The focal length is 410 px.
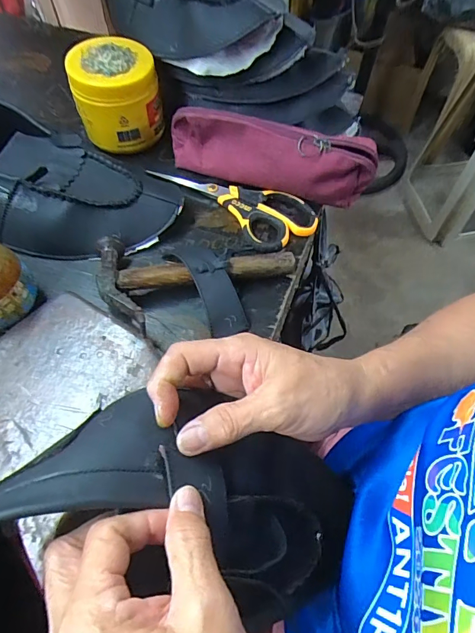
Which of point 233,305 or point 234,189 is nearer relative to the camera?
point 233,305

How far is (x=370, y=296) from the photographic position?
128.4 centimetres

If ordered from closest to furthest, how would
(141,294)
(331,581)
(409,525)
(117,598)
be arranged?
1. (117,598)
2. (409,525)
3. (331,581)
4. (141,294)

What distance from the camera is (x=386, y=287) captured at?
131.1 centimetres

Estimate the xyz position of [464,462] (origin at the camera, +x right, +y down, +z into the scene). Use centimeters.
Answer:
(11.5, 7.4, 20.7)

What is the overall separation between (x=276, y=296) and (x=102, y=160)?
23.8 cm

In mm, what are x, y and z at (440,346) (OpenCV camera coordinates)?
(145, 21, 292)

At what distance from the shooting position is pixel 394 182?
152.3 cm

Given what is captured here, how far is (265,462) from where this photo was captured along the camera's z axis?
0.267m

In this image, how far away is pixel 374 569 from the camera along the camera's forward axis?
245 millimetres

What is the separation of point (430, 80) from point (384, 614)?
1.711 metres

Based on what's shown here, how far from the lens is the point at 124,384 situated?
1.094 ft

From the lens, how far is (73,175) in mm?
422

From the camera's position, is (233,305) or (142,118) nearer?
(233,305)

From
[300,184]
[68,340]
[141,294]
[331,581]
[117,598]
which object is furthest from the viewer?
[300,184]

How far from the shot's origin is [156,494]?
0.212m

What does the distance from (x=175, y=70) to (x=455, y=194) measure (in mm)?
1032

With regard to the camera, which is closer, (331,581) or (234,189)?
(331,581)

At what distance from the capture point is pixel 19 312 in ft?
1.184

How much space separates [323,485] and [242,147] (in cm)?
34.1

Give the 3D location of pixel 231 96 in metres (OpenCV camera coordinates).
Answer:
(-0.007, -0.258, 0.479)

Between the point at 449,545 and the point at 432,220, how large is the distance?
4.255 feet

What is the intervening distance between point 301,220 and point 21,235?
29.2 cm
